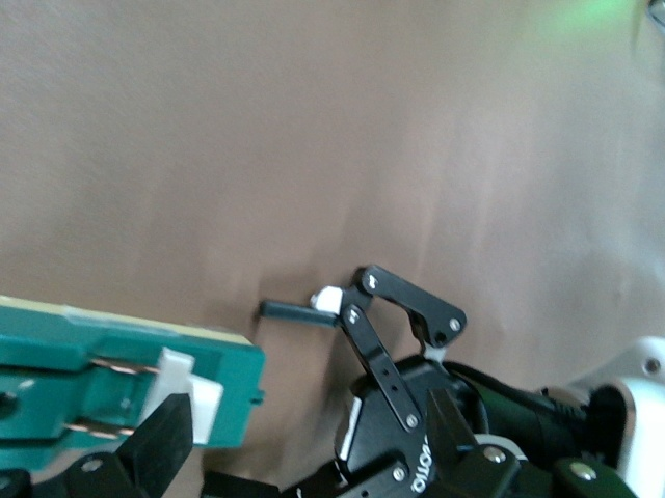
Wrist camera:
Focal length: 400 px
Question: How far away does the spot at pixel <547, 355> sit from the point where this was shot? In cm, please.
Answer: About 36.6cm

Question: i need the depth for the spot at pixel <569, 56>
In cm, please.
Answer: About 33.9cm

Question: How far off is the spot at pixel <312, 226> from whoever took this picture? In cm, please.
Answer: About 22.2cm

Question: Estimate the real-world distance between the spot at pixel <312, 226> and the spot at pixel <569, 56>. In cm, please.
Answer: About 28.7cm

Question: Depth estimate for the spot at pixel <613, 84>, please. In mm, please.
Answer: About 383mm

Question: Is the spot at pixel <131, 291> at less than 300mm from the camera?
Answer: Yes

